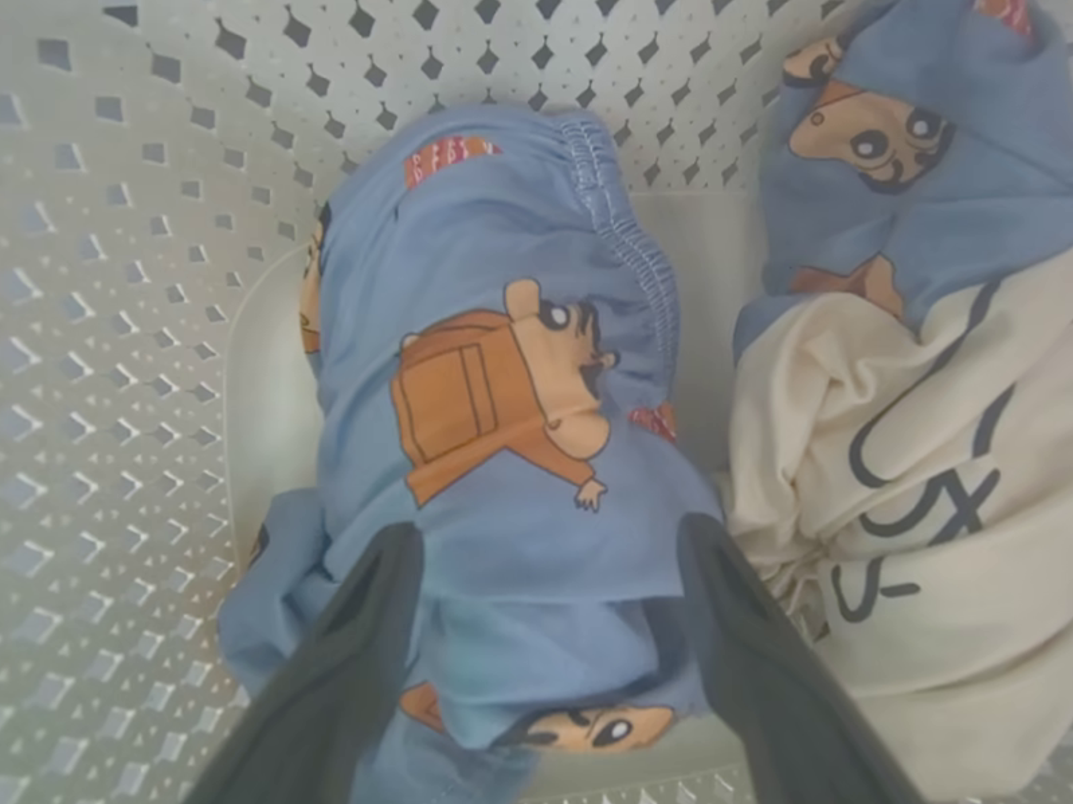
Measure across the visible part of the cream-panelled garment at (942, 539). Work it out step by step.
Physical size ≈ 10.4 cm
Edges: (917, 337), (975, 795)
Size in the image = √((975 - 917)² + (795 - 337)²) = 462 px
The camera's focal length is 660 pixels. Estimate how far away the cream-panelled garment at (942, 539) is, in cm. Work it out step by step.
Depth = focal length · physical size / size in the image = 660 · 10.4 / 462 = 14.9 cm
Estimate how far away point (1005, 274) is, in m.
0.130
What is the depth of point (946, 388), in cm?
13.6
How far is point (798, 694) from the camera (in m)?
0.069
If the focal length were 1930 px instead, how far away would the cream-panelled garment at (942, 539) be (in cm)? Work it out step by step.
Depth = focal length · physical size / size in the image = 1930 · 10.4 / 462 = 43.4 cm
